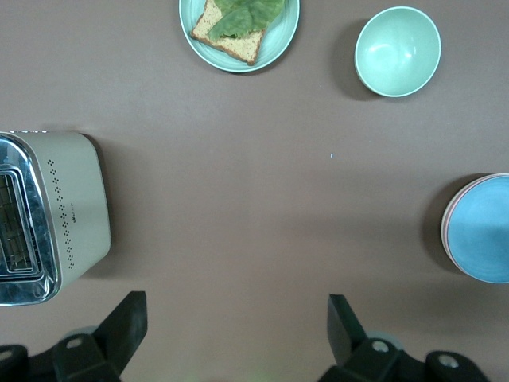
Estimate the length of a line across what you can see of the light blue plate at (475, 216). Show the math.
True span ≈ 18.2 cm
Opposite edges: (475, 181), (475, 278)
Span in pixels = 278 - 181 = 97 px
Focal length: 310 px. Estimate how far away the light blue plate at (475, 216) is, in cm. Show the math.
Distance = focal length · true span / span in pixels = 310 · 18.2 / 97 = 58.2 cm
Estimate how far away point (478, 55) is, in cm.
53.1
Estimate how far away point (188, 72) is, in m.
0.55
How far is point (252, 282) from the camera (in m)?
0.62
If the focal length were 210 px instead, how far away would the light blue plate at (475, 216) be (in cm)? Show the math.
Distance = focal length · true span / span in pixels = 210 · 18.2 / 97 = 39.4 cm
